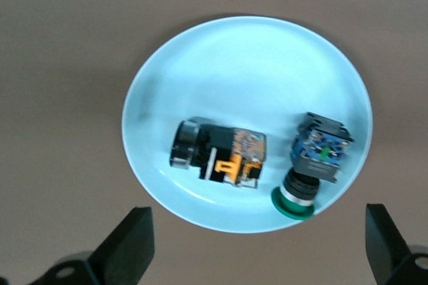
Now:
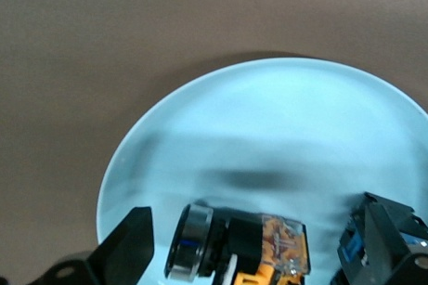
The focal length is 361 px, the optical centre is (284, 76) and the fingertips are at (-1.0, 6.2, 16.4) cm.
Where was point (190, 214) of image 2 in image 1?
[184, 126]
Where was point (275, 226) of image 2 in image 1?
[244, 135]
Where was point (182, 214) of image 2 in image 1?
[178, 127]
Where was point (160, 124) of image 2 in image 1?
[160, 66]
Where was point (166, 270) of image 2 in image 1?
[170, 160]
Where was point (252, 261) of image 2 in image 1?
[226, 151]
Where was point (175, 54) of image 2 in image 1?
[168, 16]
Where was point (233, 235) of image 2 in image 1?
[213, 138]
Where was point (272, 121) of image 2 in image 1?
[239, 62]
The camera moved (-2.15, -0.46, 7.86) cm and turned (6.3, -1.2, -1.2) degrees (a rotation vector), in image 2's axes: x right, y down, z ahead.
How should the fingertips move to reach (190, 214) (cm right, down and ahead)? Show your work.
Match in image 1: (184, 126)
Lens distortion: small
Corrected for the turn = (184, 126) rotated by (-6.3, 1.2, 1.2) degrees = (189, 165)
Disparity in y = 165 - 214 = -49 px
Pixels from centre = 165 - 76 = 89 px
Depth = (focal length · move down - pixels from centre · move ahead) / disparity = (361 · (-0.46) - 89 · 7.86) / (-49) = (-166.06 - 699.54) / (-49) = -865.6 / (-49) = 17.7 cm
Right of the camera = (x - centre x) · depth / focal length = (190 - 284) · 17.7 / 361 = -4.6 cm
Down from the camera = (y - centre y) · depth / focal length = (214 - 76) · 17.7 / 361 = 6.8 cm
From the fingertips = (right, down, depth) - fingertips = (-4.6, 6.8, 17.7) - (-1.0, 6.2, 16.4) = (-3.6, 0.6, 1.3) cm
Would the fingertips close on that exact spot? maybe
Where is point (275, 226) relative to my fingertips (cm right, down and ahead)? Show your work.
Match in image 1: (244, 135)
Lens distortion: small
Corrected for the turn = (244, 135) rotated by (-6.3, 1.2, 1.2) degrees = (249, 176)
Disparity in y = 176 - 226 = -50 px
Pixels from centre = 176 - 76 = 100 px
Depth = (focal length · move down - pixels from centre · move ahead) / disparity = (361 · (-0.46) - 100 · 7.86) / (-50) = (-166.06 - 786) / (-50) = -952.06 / (-50) = 19.0 cm
Right of the camera = (x - centre x) · depth / focal length = (275 - 284) · 19.0 / 361 = -0.5 cm
Down from the camera = (y - centre y) · depth / focal length = (226 - 76) · 19.0 / 361 = 7.9 cm
From the fingertips = (right, down, depth) - fingertips = (-0.5, 7.9, 19.0) - (-1.0, 6.2, 16.4) = (0.5, 1.7, 2.6) cm
Would the fingertips close on that exact spot? no
